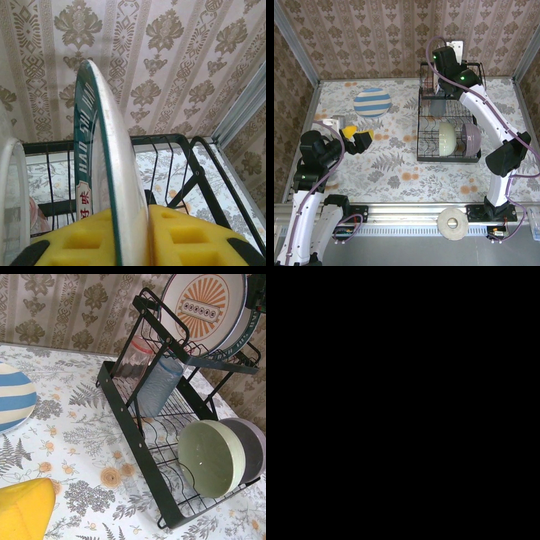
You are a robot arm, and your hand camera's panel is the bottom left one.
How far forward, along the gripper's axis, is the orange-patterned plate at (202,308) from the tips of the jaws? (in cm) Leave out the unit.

38.0

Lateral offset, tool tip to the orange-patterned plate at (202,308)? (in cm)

right 8.3

